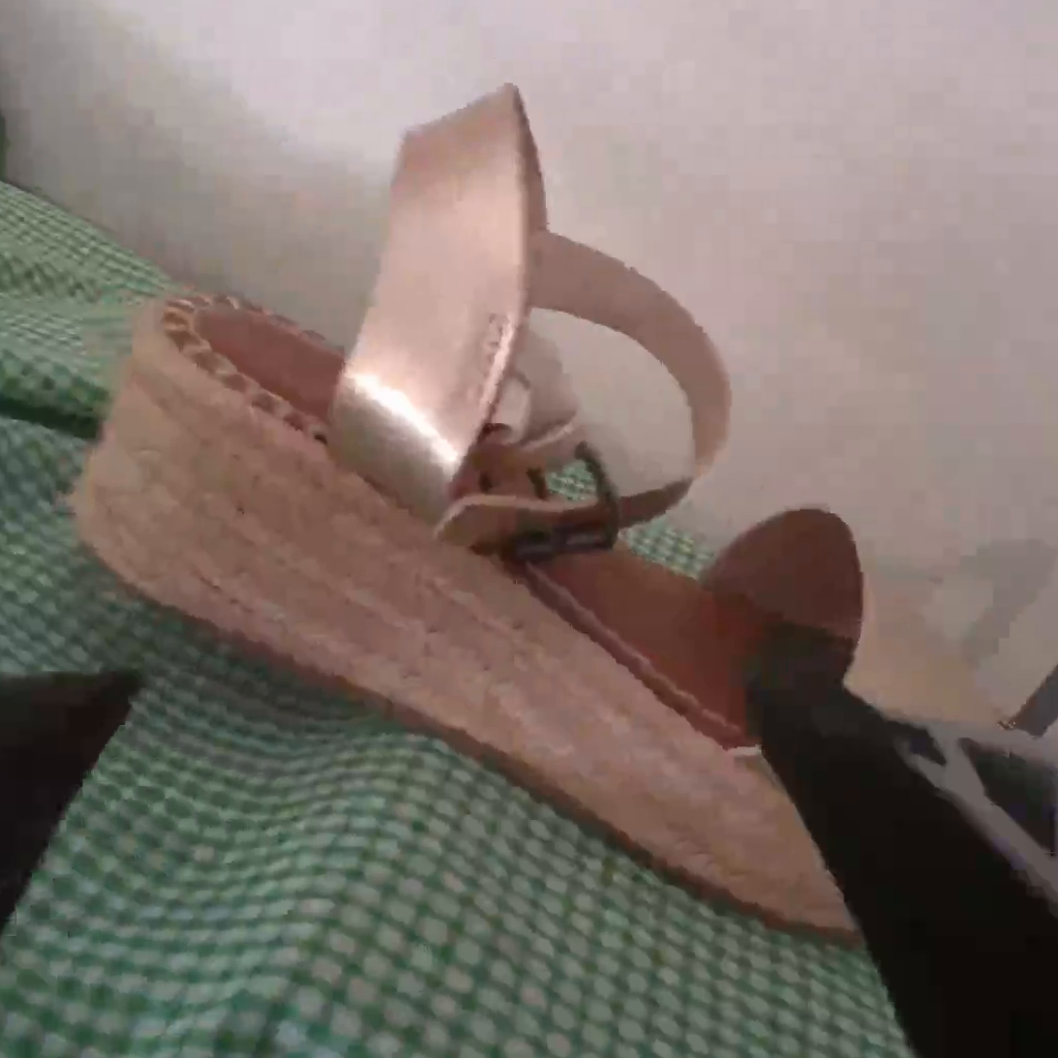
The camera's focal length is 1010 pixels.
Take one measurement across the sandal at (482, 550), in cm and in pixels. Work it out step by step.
True size ≈ 16.8 cm
Opposite edges: (315, 336), (773, 921)
Apparent size = √((773 - 315)² + (921 - 336)²) = 743 px
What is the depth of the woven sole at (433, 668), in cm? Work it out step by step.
True size ≈ 16.8 cm
Opposite edges: (111, 405), (714, 898)
Apparent size = √((714 - 111)² + (898 - 405)²) = 779 px
Depth = focal length × true size / apparent size = 1010 × 16.8 / 779 = 21.8 cm
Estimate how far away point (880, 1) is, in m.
0.36
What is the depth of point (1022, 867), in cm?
6.9
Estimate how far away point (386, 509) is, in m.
0.20
